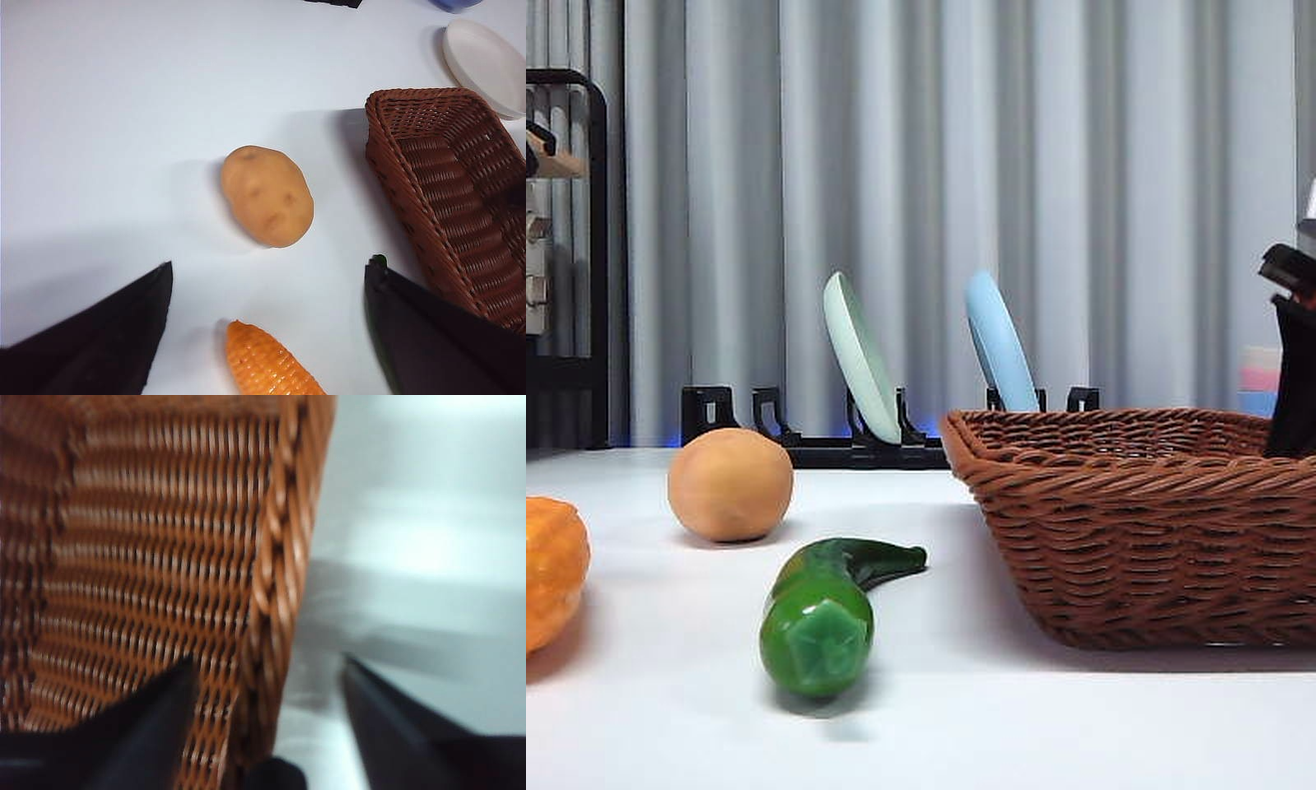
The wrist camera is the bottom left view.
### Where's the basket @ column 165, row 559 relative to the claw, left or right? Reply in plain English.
Aligning the TCP with the basket @ column 165, row 559 requires a shift to the left.

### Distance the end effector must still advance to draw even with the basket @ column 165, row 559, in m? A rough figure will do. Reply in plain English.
In the pointing direction, the distance still to close between the jaws and the basket @ column 165, row 559 is 0.08 m.

